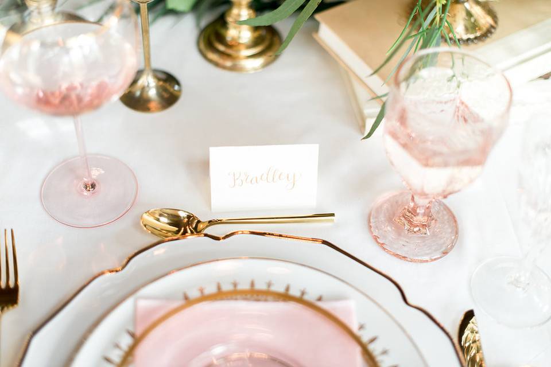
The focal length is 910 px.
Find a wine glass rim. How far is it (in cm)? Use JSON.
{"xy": [453, 51], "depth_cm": 67.4}
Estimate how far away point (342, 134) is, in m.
0.82
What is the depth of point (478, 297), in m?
0.71
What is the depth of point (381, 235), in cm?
74.3
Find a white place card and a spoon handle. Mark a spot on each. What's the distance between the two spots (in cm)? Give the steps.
White place card: at (264, 177), depth ≈ 73.6 cm
Spoon handle: at (277, 219), depth ≈ 74.3 cm
Offset in the image plane ≈ 3.6 cm
Depth offset = 74.3 - 73.6 = 0.7 cm
Distance = √(offset in the image plane² + depth offset²) = √(3.6² + 0.7²) = 3.7 cm
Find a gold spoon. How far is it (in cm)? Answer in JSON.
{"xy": [195, 225], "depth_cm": 73.1}
